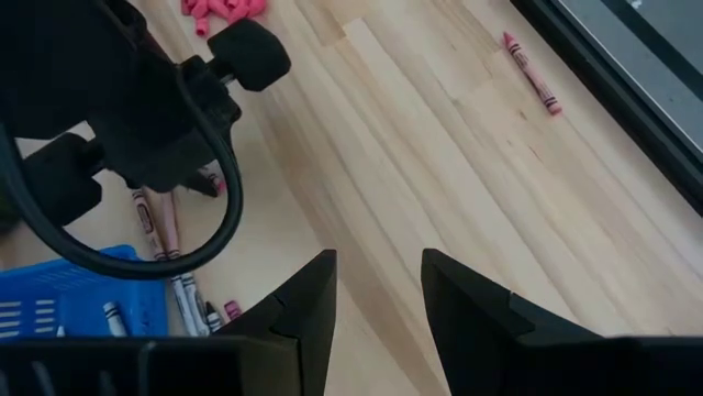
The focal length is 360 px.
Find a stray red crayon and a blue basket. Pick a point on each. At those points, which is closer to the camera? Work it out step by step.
Stray red crayon: pixel (547, 98), depth ≈ 31.4 cm
Blue basket: pixel (55, 295), depth ≈ 28.4 cm
Comparison: 28.4 < 31.4
Closer: blue basket
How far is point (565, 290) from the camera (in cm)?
27.6
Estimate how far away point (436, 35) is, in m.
0.34
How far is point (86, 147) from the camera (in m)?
0.23
